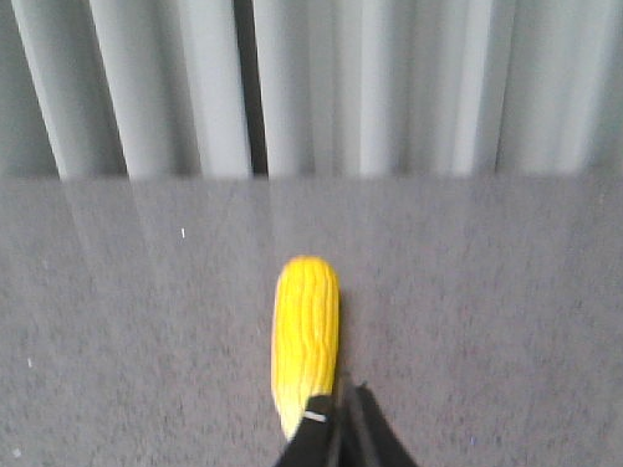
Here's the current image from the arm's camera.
Query: Is the corn at (x=306, y=294) within a radius of 700 mm around the gripper fingertips?
Result: Yes
